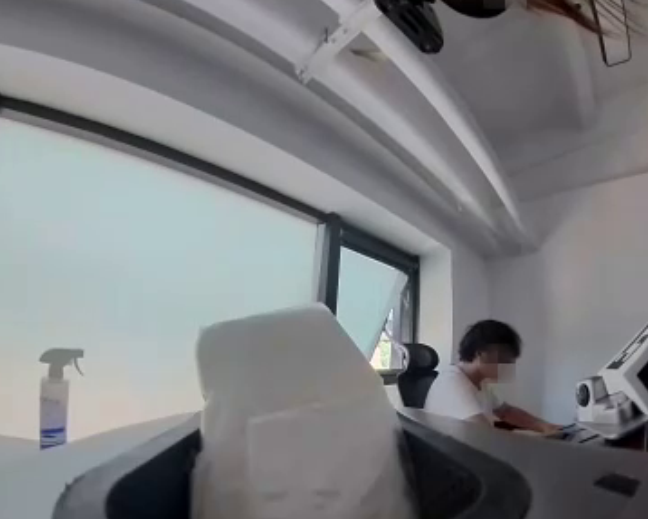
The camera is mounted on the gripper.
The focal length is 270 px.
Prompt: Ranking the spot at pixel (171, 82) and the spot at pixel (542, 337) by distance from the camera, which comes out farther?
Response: It would be the spot at pixel (542, 337).

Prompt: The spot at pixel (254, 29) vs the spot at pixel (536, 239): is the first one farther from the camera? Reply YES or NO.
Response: NO

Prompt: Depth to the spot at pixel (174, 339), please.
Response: 92.3 cm.

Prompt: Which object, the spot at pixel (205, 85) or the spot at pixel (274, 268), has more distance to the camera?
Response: Farther: the spot at pixel (274, 268)

